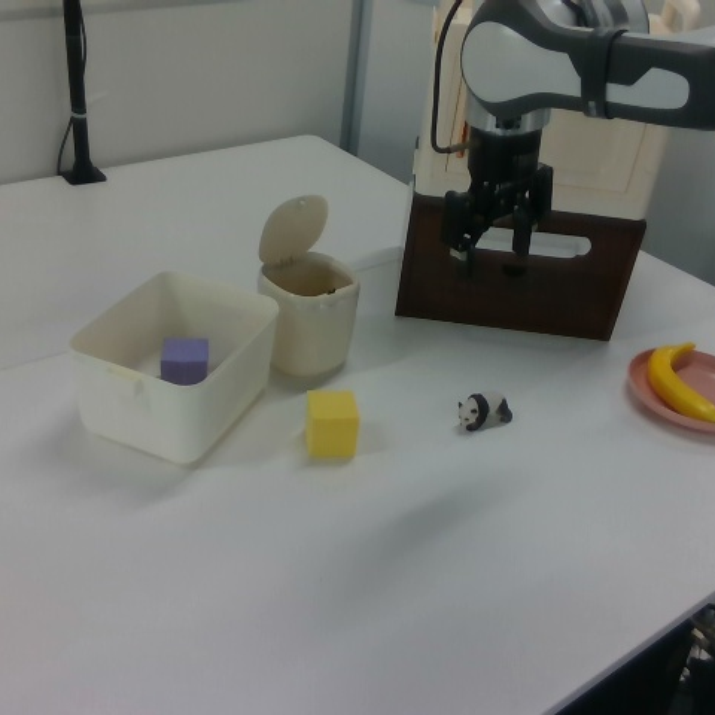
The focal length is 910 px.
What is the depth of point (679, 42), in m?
0.660
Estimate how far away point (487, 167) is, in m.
0.942
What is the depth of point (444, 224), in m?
0.973
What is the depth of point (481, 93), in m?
0.783
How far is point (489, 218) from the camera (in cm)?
97.3
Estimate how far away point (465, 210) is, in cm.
95.2
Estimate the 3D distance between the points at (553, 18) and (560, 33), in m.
0.027
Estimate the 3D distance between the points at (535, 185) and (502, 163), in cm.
9.7
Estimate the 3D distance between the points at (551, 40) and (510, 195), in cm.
27.6
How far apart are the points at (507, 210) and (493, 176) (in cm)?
6.2
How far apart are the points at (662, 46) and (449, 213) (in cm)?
33.1
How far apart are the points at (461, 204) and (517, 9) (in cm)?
23.8
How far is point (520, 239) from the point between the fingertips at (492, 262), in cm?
4.6
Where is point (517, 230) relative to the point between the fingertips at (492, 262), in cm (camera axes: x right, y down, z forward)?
3.1, -3.9, 1.0
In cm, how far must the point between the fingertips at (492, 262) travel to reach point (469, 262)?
5.3
